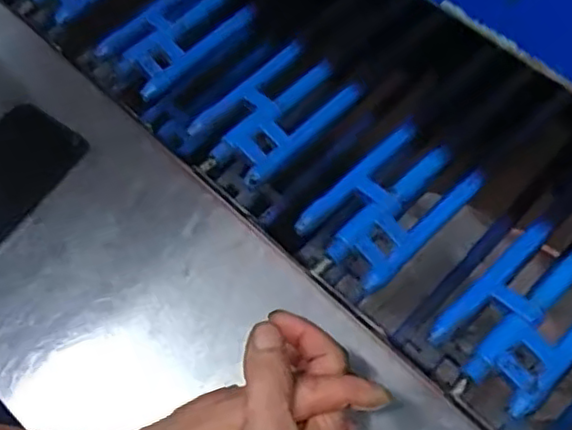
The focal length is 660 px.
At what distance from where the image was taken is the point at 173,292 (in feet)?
1.635

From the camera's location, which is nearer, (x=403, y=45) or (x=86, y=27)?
(x=403, y=45)

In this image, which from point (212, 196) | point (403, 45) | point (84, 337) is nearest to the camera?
point (84, 337)

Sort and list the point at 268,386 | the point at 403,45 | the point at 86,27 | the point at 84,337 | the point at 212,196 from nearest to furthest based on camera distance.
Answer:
the point at 268,386
the point at 84,337
the point at 212,196
the point at 403,45
the point at 86,27

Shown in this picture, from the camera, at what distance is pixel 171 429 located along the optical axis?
33.3cm

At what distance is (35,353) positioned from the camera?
47.8 centimetres

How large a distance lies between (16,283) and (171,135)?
361mm

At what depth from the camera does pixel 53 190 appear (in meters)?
0.543

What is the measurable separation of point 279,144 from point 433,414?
268mm

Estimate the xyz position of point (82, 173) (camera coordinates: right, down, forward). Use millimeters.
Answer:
(-171, -35, 548)

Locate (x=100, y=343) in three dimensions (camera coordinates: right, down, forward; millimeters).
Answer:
(-138, 95, 482)

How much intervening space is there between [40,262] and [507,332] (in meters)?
0.370

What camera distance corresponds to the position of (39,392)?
18.46 inches

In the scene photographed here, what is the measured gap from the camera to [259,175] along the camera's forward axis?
589 millimetres

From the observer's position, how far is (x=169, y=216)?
0.530 meters

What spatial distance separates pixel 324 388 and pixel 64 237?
0.952 feet

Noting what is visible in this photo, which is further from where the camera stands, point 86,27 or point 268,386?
point 86,27

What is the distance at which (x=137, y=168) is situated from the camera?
1.816ft

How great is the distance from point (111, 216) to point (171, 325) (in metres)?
0.113

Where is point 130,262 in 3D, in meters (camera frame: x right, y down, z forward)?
(-0.122, 0.037, 0.514)

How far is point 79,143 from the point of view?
0.546 meters

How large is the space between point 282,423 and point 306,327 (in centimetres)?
6.9

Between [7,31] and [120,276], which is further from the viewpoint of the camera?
[7,31]
